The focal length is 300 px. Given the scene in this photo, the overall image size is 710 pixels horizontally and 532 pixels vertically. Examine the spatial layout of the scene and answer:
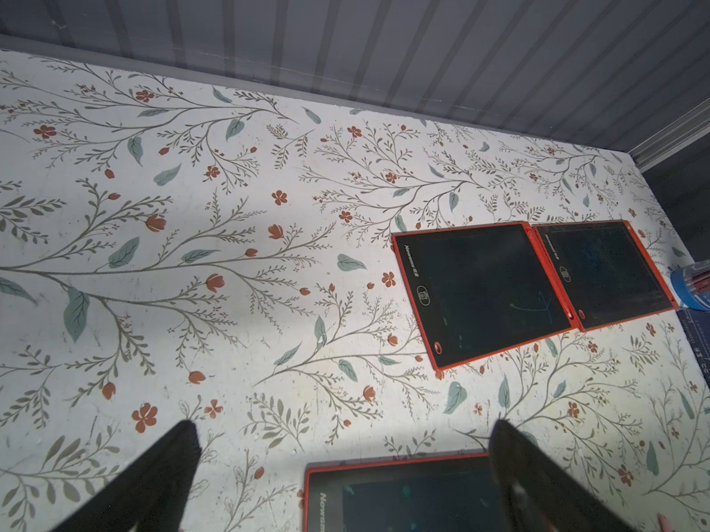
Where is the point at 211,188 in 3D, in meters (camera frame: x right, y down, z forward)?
(-0.141, -0.072, 0.286)

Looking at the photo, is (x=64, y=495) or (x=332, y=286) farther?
(x=332, y=286)

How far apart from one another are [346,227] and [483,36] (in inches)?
11.94

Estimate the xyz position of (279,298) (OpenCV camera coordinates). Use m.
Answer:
(-0.069, 0.028, 0.267)

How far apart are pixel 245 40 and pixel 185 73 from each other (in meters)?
0.079

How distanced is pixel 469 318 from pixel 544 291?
0.127m

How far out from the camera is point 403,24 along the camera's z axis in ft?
1.183

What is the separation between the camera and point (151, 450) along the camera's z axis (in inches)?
3.01

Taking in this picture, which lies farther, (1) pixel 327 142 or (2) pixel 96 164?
(1) pixel 327 142

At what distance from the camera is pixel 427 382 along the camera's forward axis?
287mm

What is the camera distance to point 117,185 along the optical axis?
25.7cm

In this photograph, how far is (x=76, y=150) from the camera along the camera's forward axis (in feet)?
0.841

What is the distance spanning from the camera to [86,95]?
0.280 meters

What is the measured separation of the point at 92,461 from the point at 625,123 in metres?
0.867

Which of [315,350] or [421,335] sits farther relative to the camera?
[421,335]

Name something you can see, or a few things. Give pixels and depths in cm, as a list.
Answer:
- twin tablet (603,271): 43.6 cm
- counter (100,231): 23.9 cm

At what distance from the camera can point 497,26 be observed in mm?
383

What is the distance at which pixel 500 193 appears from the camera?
43.3 cm
